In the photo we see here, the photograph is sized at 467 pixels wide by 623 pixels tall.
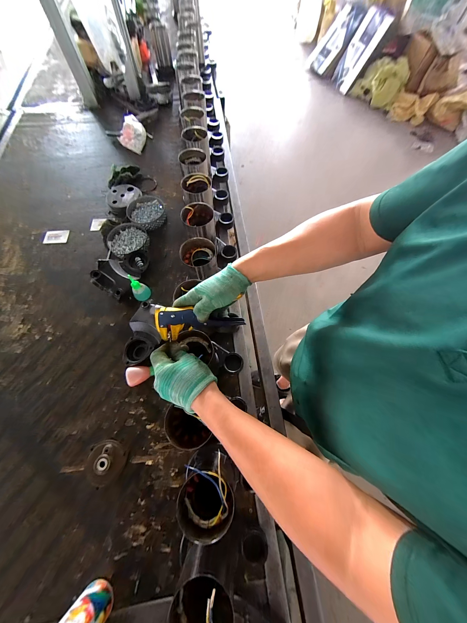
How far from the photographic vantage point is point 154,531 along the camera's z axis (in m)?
0.46

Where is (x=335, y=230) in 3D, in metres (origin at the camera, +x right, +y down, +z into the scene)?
(0.167, -0.133, 0.345)

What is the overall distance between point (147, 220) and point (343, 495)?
868 mm

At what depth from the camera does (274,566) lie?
16.94 inches

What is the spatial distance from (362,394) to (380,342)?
73mm

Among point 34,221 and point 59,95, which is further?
point 59,95

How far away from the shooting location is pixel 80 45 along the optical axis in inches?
39.73

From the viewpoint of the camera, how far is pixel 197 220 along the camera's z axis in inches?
24.77

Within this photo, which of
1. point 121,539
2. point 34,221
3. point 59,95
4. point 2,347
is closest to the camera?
point 121,539

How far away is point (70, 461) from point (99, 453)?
71mm

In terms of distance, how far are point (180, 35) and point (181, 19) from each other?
0.605 feet

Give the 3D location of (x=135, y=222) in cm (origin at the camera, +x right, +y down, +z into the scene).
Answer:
(-34.4, -31.2, 74.1)

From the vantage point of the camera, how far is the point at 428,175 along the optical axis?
0.24m

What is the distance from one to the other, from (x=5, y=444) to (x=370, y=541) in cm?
76.5

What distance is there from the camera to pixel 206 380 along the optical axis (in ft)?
1.11

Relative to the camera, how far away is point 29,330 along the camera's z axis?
2.056ft

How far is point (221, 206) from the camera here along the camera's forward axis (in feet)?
2.61

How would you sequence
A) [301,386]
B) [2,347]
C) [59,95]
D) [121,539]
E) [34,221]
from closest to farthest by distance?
1. [301,386]
2. [121,539]
3. [2,347]
4. [34,221]
5. [59,95]

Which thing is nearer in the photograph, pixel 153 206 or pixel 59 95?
pixel 153 206

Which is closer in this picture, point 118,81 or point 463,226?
point 463,226

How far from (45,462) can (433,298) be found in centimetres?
80.0

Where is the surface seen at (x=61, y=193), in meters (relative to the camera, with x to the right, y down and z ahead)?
(-0.683, -0.468, 0.839)

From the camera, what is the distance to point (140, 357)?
57.3 cm
